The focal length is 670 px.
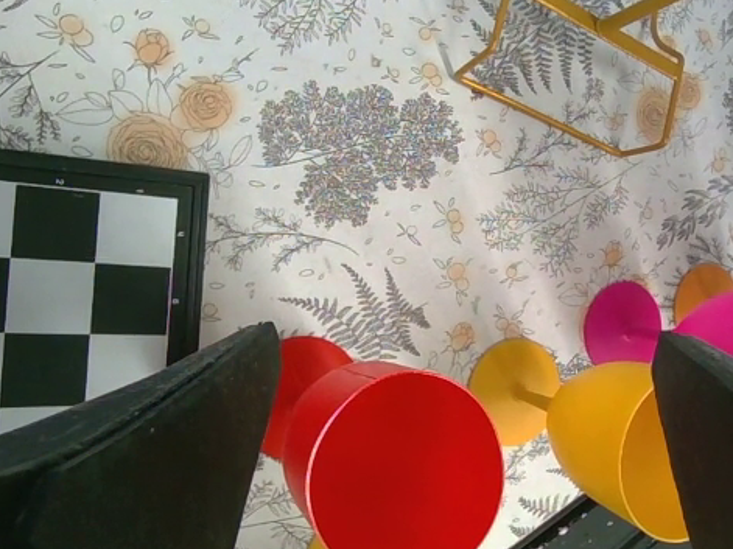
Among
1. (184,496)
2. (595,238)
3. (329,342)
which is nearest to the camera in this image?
(184,496)

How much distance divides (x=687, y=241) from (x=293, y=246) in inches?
12.55

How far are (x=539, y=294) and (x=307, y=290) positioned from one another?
166 millimetres

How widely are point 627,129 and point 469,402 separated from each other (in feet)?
1.040

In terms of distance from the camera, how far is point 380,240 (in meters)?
0.428

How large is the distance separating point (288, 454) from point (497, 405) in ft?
0.733

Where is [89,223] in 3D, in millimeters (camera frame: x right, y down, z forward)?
(-135, -26, 357)

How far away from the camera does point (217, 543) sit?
12.4 centimetres

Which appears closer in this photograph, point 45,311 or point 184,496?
point 184,496

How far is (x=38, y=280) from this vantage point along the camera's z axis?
350mm

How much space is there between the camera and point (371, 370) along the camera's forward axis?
26.6 centimetres

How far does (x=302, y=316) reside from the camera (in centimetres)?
41.4

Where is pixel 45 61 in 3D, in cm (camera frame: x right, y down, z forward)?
(-16.1, -10.9, 36.7)

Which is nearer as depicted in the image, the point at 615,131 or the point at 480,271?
the point at 480,271

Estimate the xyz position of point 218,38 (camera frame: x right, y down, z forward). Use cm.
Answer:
(-8.2, -13.4, 39.4)

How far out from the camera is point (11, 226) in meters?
0.347

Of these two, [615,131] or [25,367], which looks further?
[615,131]

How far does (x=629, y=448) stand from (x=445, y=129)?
230 millimetres

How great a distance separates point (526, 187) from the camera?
1.513 feet

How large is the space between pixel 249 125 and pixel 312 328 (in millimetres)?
125

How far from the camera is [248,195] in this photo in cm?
40.2

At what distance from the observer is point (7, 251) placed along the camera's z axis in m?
0.346

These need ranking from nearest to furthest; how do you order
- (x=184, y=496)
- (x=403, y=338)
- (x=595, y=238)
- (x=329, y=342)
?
(x=184, y=496) → (x=329, y=342) → (x=403, y=338) → (x=595, y=238)
